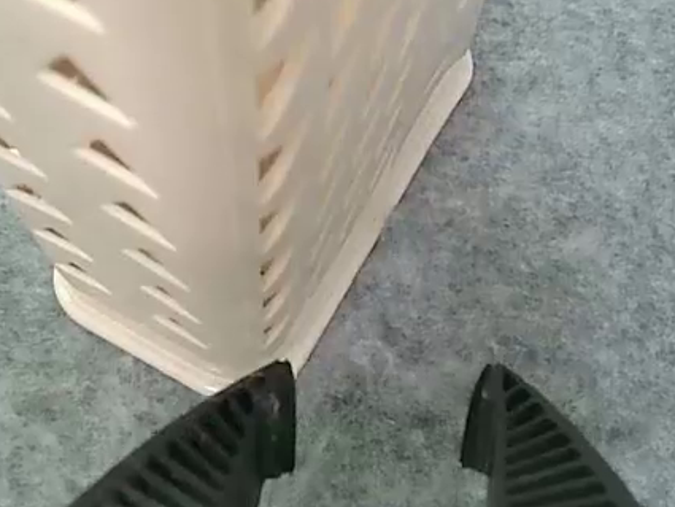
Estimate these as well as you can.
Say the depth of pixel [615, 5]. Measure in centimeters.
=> 23.4cm
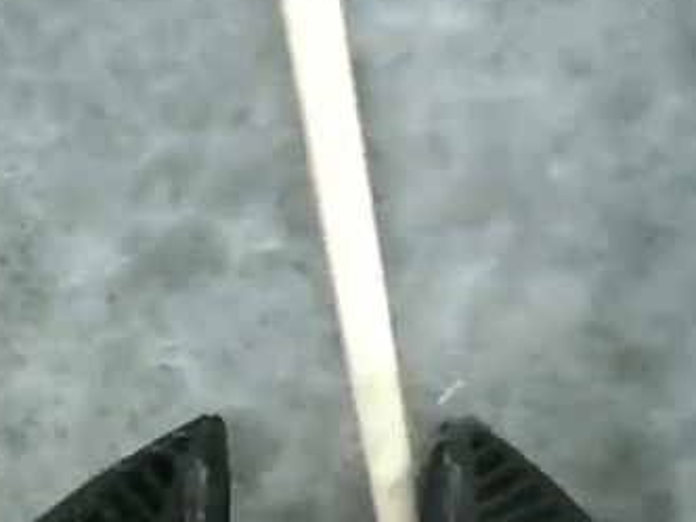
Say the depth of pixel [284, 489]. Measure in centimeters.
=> 14.3cm
